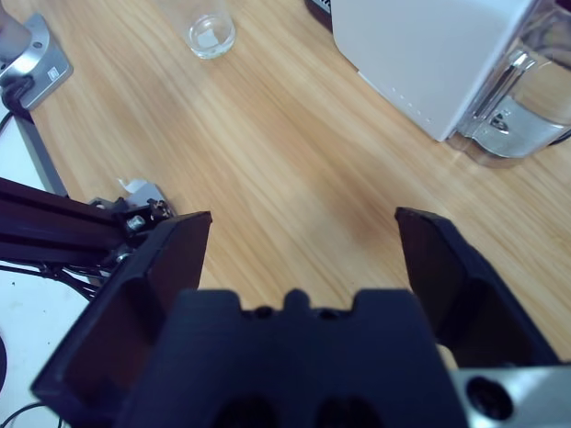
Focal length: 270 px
Which is nearer to the camera, would you say: pixel <503, 230> or pixel <135, 272>? Answer in a sentence.

Pixel <135, 272> sits closer.

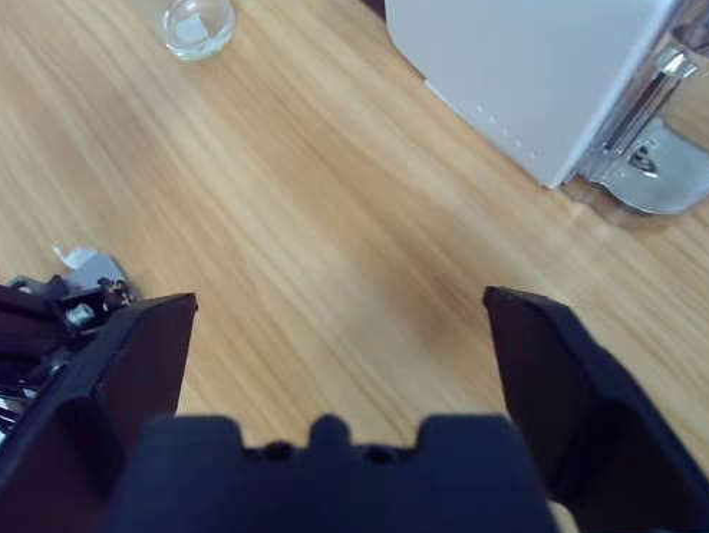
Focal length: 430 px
Which is nearer to the camera, would you say: pixel <62, 173> or pixel <619, 529>? Answer in a sentence.

Pixel <619, 529> sits closer.

